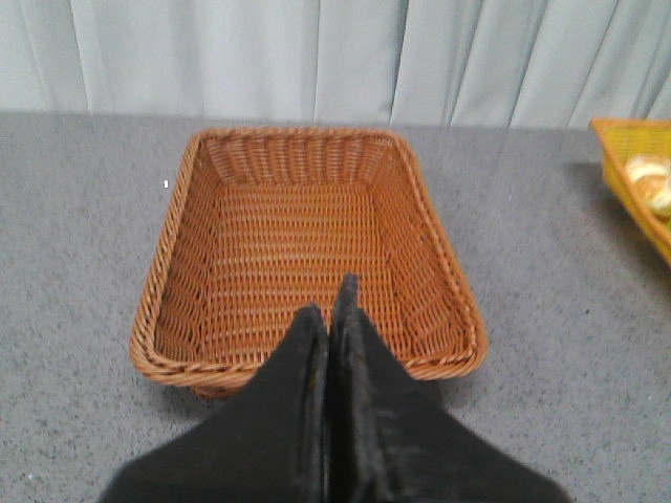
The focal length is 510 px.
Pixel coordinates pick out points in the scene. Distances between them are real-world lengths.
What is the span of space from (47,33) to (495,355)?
653 millimetres

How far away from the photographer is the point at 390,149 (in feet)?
1.919

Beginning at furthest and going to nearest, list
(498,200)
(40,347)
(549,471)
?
1. (498,200)
2. (40,347)
3. (549,471)

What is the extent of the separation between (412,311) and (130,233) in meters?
0.298

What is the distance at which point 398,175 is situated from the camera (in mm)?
549

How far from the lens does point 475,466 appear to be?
61mm

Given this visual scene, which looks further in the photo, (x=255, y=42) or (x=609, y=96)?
(x=609, y=96)

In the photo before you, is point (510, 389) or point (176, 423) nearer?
point (176, 423)

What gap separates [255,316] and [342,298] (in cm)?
32.6

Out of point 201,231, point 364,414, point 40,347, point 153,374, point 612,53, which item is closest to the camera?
point 364,414

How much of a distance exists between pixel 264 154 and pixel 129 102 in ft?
0.877

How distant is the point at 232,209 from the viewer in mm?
557

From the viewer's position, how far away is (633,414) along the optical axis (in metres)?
0.401

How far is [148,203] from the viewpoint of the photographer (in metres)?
0.572

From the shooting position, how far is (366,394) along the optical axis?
0.079m

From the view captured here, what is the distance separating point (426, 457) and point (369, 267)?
16.91 inches

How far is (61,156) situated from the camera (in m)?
0.637

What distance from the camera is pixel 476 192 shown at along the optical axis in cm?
64.0

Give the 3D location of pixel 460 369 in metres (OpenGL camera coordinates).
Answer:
(0.082, -0.093, -0.341)

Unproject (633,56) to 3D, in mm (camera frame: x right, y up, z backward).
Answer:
(431, 250, -751)

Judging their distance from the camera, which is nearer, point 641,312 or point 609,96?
point 641,312

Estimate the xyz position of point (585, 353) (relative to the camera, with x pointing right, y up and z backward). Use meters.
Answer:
(0.214, -0.108, -0.446)

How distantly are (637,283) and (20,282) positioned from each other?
23.22 inches
